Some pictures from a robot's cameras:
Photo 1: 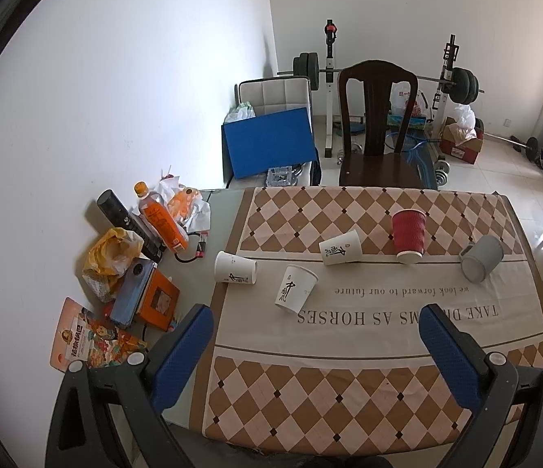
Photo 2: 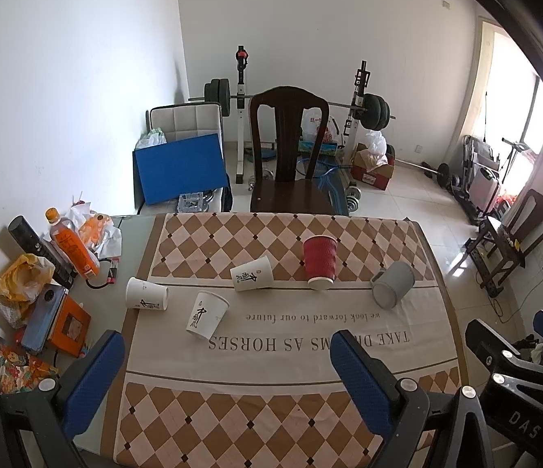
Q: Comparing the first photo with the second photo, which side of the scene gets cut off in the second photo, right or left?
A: left
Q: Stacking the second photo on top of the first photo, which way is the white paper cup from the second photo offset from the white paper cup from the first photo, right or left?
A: left
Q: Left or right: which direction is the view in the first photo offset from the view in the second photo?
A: left
